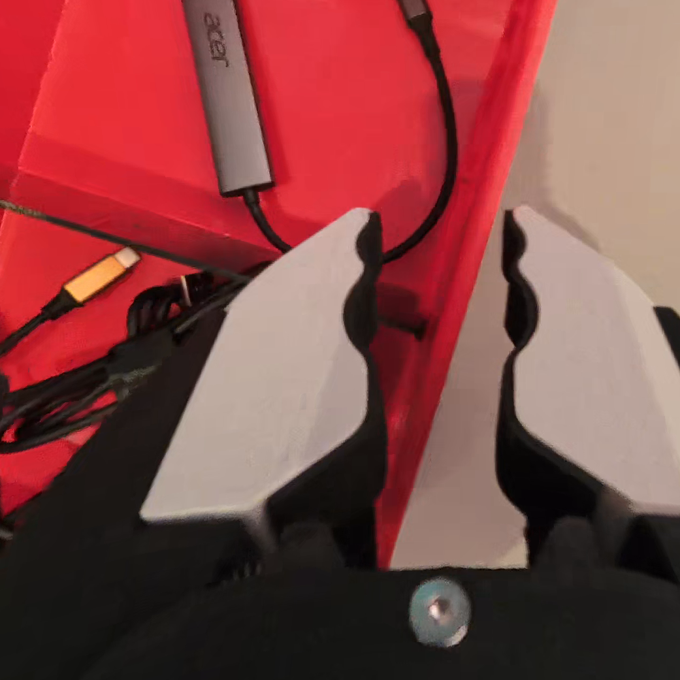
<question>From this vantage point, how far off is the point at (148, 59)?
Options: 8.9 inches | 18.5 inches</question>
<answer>8.9 inches</answer>
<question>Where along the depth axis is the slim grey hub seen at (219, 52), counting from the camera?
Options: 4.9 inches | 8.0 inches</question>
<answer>8.0 inches</answer>
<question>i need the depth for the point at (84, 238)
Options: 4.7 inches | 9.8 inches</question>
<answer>9.8 inches</answer>
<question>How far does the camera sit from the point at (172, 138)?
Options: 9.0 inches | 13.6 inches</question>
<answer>9.0 inches</answer>
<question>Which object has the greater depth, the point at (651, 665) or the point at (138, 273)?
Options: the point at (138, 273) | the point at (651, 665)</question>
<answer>the point at (138, 273)</answer>
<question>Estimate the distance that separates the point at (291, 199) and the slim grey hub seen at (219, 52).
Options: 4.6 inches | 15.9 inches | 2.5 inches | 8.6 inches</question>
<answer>2.5 inches</answer>
